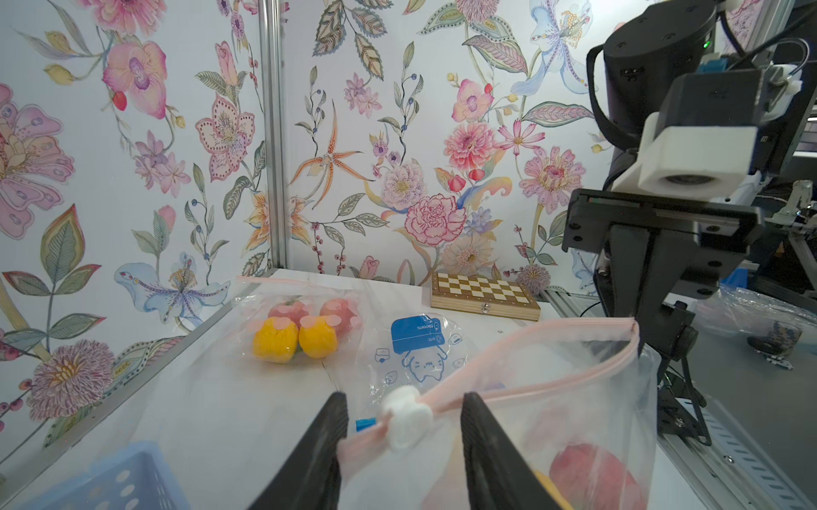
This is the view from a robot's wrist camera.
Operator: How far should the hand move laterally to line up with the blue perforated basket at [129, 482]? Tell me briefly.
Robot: Around 22.5 cm left.
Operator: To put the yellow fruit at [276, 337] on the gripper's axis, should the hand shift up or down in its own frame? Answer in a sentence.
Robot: The gripper should go down.
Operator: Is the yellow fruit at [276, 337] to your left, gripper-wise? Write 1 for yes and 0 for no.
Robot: 1
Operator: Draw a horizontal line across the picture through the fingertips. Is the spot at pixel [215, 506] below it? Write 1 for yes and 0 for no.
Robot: 1.
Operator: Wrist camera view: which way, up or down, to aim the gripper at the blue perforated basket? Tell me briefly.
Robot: Needs to go down.
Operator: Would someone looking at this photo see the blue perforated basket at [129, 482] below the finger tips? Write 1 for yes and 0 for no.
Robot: 1.
